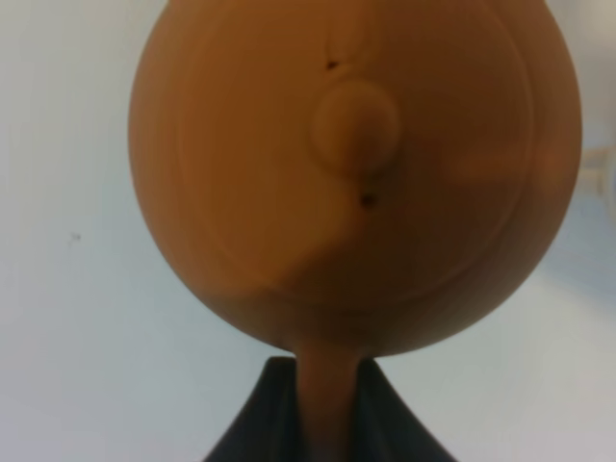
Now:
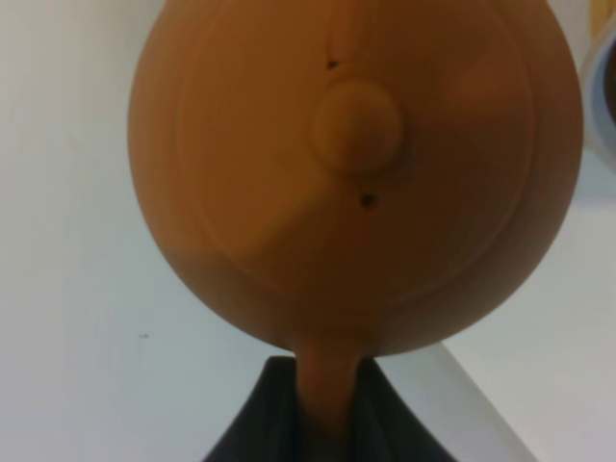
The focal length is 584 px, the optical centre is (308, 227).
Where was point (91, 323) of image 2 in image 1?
[26, 205]
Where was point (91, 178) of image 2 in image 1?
[90, 59]
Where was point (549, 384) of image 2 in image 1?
[436, 410]
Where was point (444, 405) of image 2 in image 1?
hidden
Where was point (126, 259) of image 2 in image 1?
[92, 153]
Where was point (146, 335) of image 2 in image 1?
[80, 237]
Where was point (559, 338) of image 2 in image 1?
[465, 370]
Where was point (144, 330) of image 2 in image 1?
[80, 231]
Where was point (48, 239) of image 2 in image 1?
[17, 102]
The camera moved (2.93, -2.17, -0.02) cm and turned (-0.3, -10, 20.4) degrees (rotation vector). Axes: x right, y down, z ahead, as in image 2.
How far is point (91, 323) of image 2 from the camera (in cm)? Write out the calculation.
In image 1: (26, 205)
Lens distortion: small
With the camera's turn undone = (26, 205) rotated by (0.3, 10, -20.4) degrees = (150, 280)
Parallax in x = 150 - 91 = 59 px
Pixels from centre = 150 - 308 = -158 px
Depth = (focal length * move right - pixels from centre * move ahead) / parallax = (584 * 2.93 - (-158) * (-0.02)) / 59 = (1711.12 - 3.16) / 59 = 1707.96 / 59 = 28.9 cm
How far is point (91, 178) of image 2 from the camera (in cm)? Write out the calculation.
In image 1: (90, 59)
Lens distortion: small
With the camera's turn undone = (90, 59) rotated by (0.3, 10, -20.4) degrees = (156, 130)
Parallax in x = 156 - 91 = 65 px
Pixels from centre = 156 - 308 = -152 px
Depth = (focal length * move right - pixels from centre * move ahead) / parallax = (584 * 2.93 - (-152) * (-0.02)) / 65 = (1711.12 - 3.04) / 65 = 1708.08 / 65 = 26.3 cm
